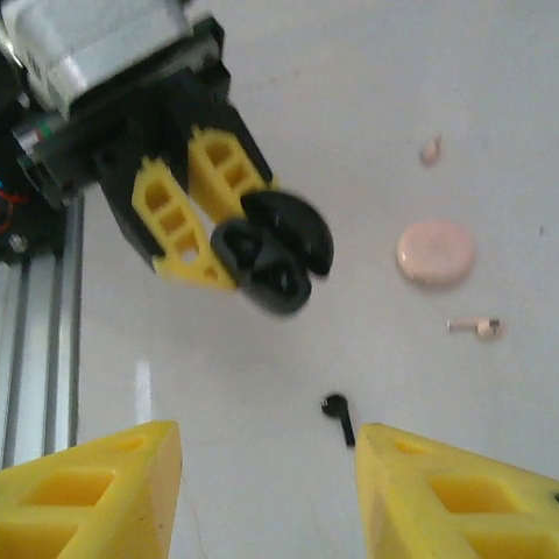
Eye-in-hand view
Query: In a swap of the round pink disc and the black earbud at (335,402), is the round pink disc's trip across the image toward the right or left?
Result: left
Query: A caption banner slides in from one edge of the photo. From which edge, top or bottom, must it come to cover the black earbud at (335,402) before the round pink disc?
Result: bottom
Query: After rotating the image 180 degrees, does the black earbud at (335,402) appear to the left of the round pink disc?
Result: no
